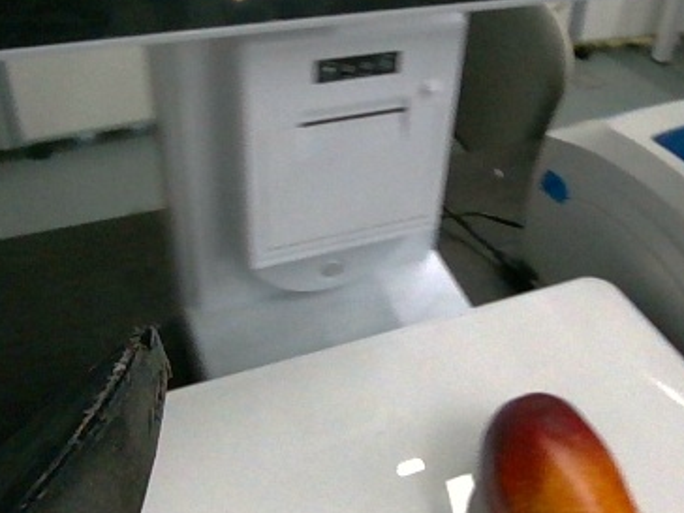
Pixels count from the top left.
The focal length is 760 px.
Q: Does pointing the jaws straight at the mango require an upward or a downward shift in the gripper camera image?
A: down
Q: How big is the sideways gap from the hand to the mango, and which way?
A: right by 6.1 cm
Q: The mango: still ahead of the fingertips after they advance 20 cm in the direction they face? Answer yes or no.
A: no
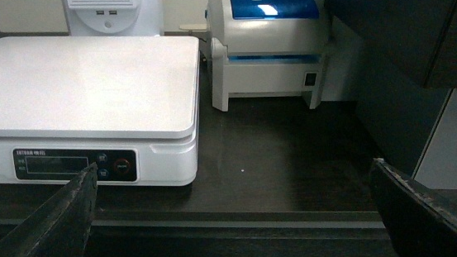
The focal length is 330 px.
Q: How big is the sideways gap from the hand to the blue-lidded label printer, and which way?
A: right by 9.0 cm
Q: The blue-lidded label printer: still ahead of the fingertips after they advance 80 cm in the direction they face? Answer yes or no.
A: no
